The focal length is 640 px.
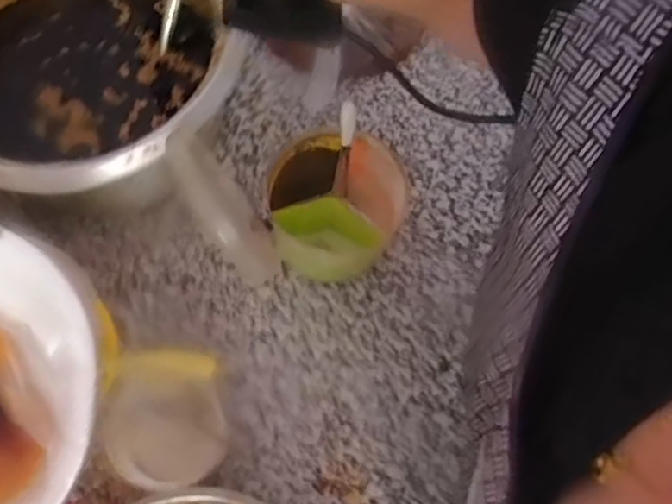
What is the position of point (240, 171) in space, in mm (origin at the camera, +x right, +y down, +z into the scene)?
(-97, -81, 638)

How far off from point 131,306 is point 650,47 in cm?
45.7

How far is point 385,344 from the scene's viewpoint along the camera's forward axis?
0.579 m

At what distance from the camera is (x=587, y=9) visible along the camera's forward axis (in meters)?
0.276

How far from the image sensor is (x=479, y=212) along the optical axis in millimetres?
623

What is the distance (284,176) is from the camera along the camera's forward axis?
0.546m

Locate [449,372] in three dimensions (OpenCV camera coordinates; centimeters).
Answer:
(9.9, 10.6, 57.3)

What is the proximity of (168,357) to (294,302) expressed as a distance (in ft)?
0.401

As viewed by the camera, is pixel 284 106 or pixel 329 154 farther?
pixel 284 106

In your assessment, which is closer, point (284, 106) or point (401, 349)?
point (401, 349)

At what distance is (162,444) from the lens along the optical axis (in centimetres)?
52.5

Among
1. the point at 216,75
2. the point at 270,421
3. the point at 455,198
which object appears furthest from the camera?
the point at 455,198

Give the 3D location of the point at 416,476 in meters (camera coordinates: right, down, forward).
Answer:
(0.067, 0.189, 0.544)

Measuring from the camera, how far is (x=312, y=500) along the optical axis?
528 mm

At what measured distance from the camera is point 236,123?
0.649 m

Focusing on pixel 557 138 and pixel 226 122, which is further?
pixel 226 122

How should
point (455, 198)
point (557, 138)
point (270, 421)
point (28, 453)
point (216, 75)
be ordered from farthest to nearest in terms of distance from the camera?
1. point (455, 198)
2. point (270, 421)
3. point (216, 75)
4. point (28, 453)
5. point (557, 138)

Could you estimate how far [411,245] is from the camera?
611 millimetres

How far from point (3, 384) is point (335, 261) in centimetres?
26.9

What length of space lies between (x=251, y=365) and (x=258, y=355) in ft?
0.035

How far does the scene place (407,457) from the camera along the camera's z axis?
548mm

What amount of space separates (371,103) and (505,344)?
37.6cm

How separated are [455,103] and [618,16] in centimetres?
40.1
